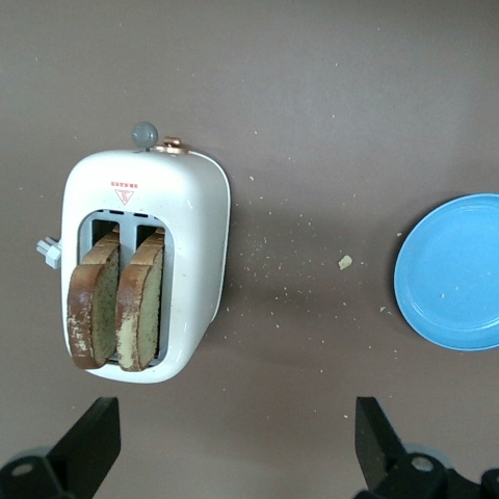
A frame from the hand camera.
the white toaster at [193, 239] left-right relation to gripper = Left
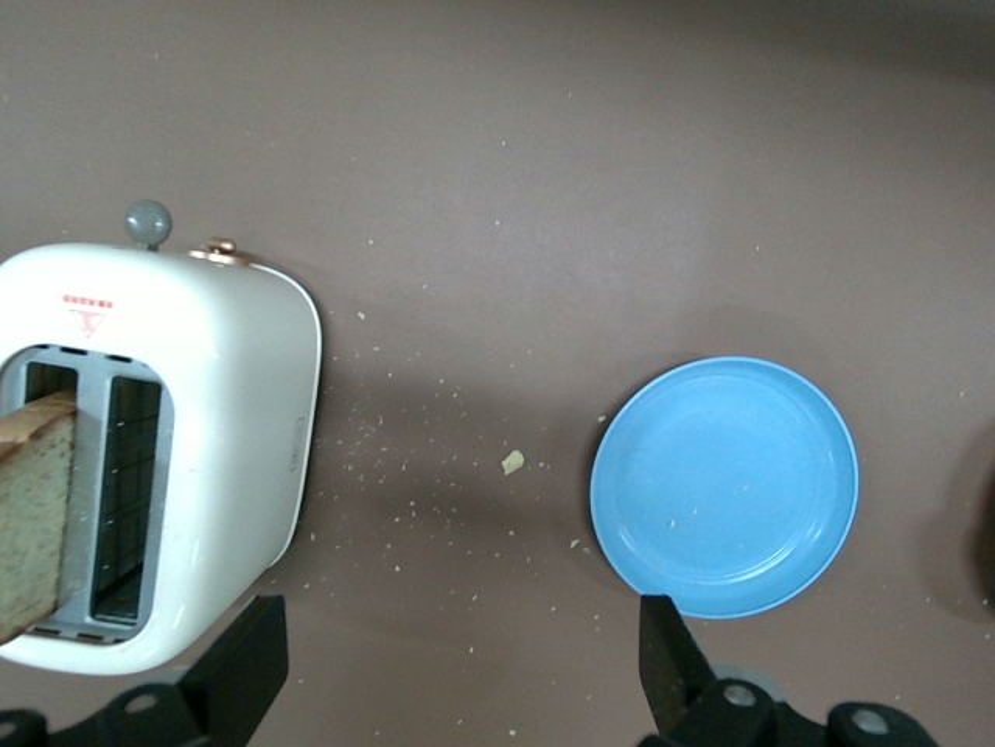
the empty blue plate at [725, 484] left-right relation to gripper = Right
